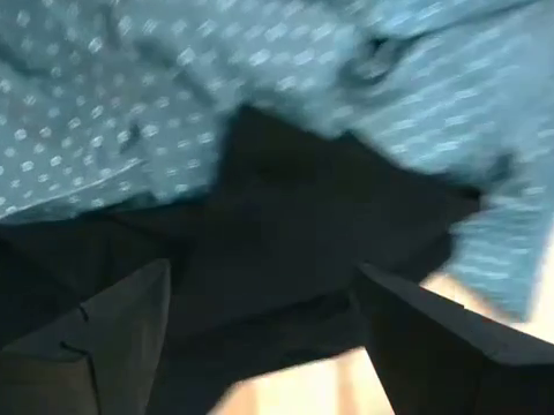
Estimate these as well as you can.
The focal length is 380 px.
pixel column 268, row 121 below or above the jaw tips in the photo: above
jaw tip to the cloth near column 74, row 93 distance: 0.08 m
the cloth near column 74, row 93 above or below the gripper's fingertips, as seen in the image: above
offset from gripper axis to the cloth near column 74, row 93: left by 0.06 m, up by 0.05 m
